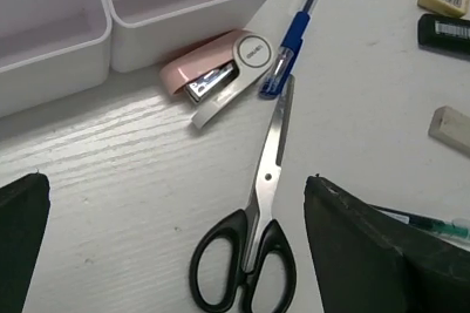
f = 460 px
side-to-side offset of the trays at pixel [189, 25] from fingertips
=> 0.4 cm right to line up with the trays at pixel [189, 25].
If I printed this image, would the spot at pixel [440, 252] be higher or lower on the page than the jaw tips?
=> In the image, the spot at pixel [440, 252] appears lower than the jaw tips.
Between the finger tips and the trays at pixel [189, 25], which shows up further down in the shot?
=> In the shot, the finger tips appear further down.
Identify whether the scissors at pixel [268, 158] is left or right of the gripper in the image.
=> Should be right.
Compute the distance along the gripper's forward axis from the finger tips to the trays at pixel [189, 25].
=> Approximately 11.5 cm.
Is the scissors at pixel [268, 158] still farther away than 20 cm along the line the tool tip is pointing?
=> No.
